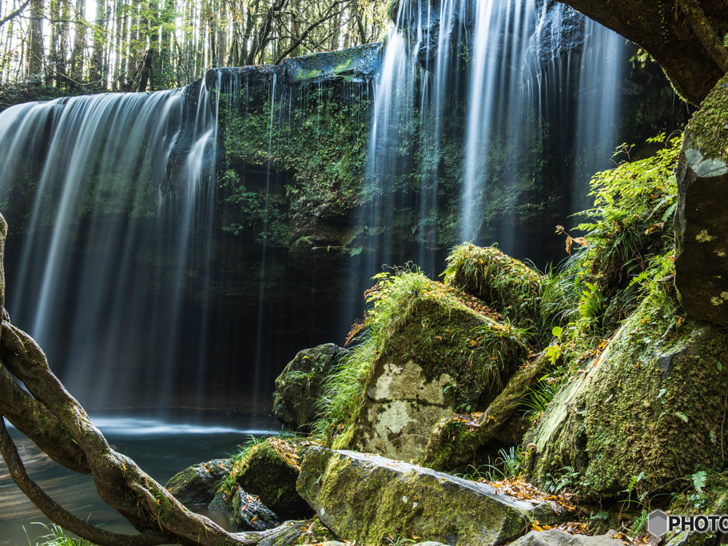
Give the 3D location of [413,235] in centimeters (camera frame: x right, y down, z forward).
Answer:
(118, -89, 1137)

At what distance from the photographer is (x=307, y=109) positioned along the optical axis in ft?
40.8

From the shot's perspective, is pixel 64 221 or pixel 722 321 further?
pixel 64 221

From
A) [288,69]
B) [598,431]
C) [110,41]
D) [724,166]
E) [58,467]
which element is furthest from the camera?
[110,41]

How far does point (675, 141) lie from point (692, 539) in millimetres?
3048

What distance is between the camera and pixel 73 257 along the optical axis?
14470mm

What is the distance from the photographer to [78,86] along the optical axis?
1774 centimetres

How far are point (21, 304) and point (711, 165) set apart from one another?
1714 centimetres

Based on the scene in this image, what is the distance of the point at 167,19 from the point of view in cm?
1645

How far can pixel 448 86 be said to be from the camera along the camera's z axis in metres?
10.6

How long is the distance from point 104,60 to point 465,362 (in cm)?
2046

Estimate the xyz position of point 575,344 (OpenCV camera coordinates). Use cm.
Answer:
(172, 58, 386)

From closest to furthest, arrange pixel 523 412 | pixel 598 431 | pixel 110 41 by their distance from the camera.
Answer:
pixel 598 431
pixel 523 412
pixel 110 41

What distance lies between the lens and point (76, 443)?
2.46 meters

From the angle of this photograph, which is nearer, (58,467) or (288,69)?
(58,467)

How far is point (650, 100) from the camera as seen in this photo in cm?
851

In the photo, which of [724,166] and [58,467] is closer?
[724,166]

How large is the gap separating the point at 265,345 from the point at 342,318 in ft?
9.76

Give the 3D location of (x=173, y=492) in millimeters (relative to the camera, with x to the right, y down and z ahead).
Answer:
(-2421, 2803, 6227)

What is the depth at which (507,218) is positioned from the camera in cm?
1011

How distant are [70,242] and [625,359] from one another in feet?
50.3

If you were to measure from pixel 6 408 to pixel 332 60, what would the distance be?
11617 millimetres

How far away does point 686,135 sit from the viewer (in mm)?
2430
